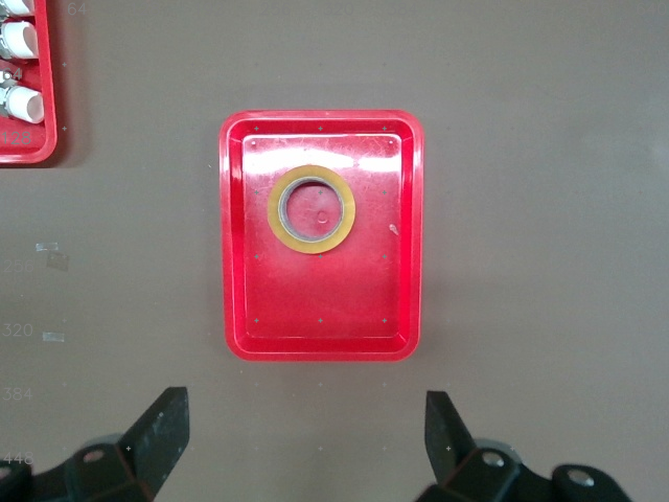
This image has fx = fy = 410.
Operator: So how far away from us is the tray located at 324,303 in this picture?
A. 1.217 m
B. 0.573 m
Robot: B. 0.573 m
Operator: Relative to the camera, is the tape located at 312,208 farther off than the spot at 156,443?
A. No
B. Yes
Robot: B. Yes
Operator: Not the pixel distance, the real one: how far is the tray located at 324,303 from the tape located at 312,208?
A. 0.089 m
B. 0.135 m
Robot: B. 0.135 m
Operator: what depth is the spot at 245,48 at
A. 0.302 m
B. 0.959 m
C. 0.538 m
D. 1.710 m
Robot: C. 0.538 m
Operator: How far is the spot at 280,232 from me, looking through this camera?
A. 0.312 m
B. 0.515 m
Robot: B. 0.515 m
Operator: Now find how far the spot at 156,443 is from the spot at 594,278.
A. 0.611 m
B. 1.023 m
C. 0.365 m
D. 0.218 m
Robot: A. 0.611 m
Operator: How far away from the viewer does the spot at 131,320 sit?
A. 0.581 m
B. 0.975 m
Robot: A. 0.581 m
